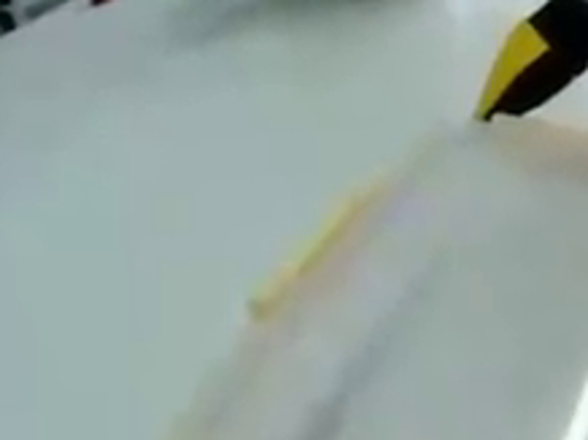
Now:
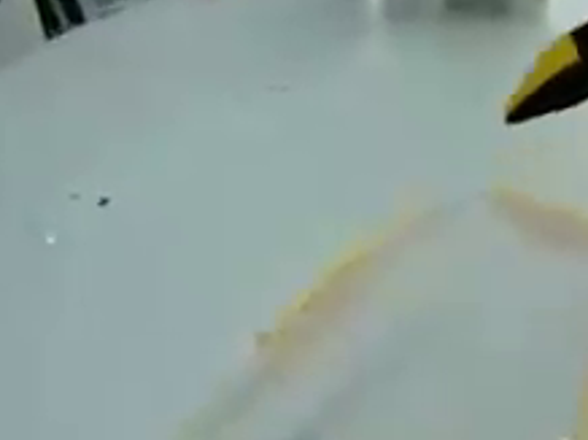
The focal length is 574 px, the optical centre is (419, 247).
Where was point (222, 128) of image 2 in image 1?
[34, 171]
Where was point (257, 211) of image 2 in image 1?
[28, 277]
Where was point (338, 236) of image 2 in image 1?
[91, 306]
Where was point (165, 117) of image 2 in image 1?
out of view
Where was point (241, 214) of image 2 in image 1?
[14, 281]
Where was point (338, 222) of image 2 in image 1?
[97, 288]
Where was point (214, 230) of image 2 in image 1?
out of view
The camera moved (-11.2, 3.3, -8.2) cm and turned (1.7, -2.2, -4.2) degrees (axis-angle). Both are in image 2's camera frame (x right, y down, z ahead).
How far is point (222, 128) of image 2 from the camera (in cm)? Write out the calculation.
In image 1: (34, 171)
Lens distortion: too large to triangulate
Depth by eye ≈ 46.8 cm
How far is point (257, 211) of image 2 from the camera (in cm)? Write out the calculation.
In image 1: (28, 277)
Lens distortion: too large to triangulate
Depth by eye ≈ 36.9 cm
